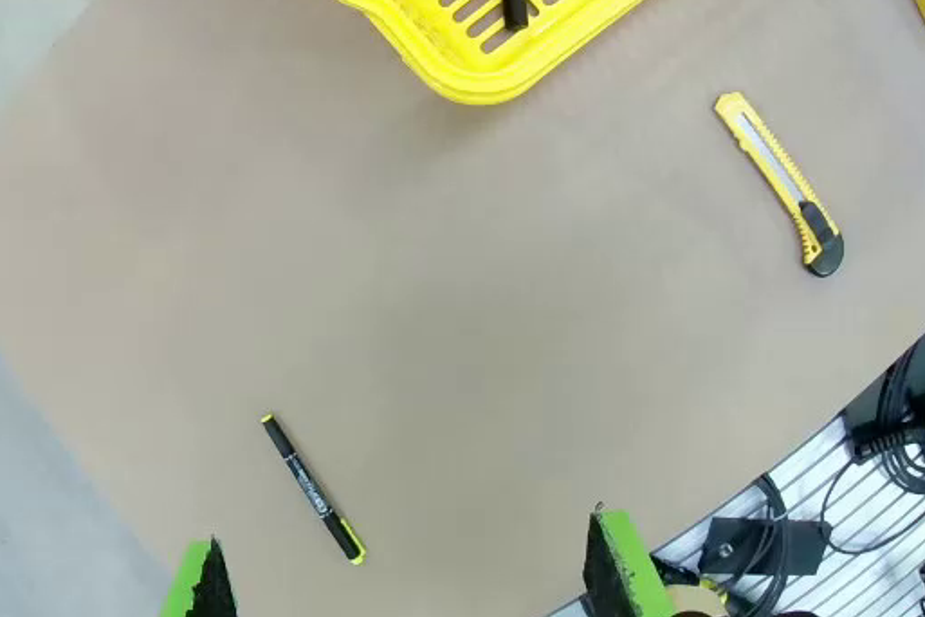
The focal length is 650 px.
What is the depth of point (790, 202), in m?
0.370
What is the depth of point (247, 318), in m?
0.462
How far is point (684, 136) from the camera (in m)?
0.382
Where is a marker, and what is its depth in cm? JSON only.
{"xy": [323, 507], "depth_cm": 47.6}
